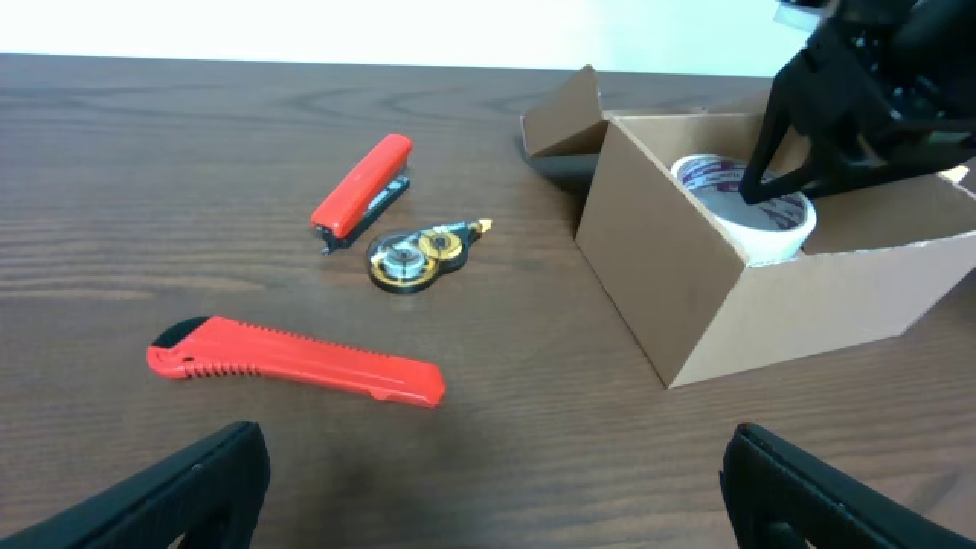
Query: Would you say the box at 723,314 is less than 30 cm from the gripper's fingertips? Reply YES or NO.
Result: YES
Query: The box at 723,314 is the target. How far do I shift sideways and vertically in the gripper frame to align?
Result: right 11.2 cm and down 5.0 cm
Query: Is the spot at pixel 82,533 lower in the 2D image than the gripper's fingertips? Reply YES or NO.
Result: YES
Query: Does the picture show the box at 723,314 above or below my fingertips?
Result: above
